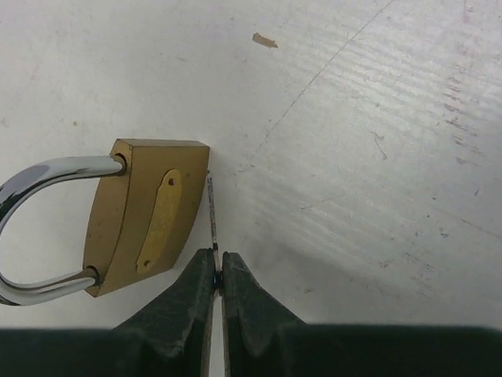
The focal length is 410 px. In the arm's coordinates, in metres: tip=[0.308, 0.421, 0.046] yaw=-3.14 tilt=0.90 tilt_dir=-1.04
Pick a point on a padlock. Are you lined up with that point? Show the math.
Padlock: pixel (152, 174)
Spot straight below the gripper: (264, 241)
Gap right in the picture ~ -0.030 m
Gap up in the picture ~ 0.030 m
Picture right, in the arm's axes = (cos(yaw), sin(yaw)) = (cos(-3.14), sin(-3.14)) = (-1.000, -0.002)
Picture up, in the arm's axes = (-sin(yaw), cos(yaw)) = (0.002, -1.000)
Move = gap right * picture right + gap up * picture up = -0.030 * (-1.000, -0.002) + 0.030 * (0.002, -1.000) = (0.030, -0.030) m
Goal = tip + move = (0.308, 0.421) + (0.030, -0.030) = (0.338, 0.391) m
Length of the move = sqrt(0.030**2 + (-0.030)**2) = 0.042 m
Lined up (within 0.02 m)? 0.042 >= 0.02, so no
